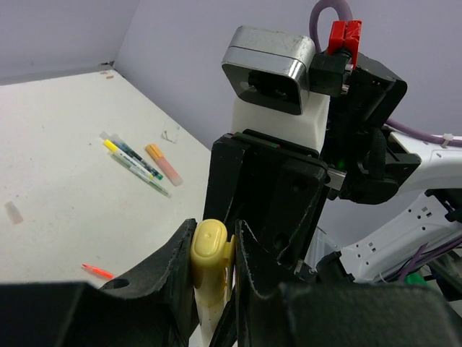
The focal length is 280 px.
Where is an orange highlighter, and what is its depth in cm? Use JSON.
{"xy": [151, 148], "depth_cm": 64.2}
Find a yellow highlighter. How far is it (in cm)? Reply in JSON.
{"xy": [212, 254], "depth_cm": 10.9}
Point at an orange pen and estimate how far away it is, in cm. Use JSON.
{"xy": [94, 269], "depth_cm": 39.8}
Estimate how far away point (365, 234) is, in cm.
82.5
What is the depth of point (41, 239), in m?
0.389
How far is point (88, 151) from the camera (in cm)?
54.3
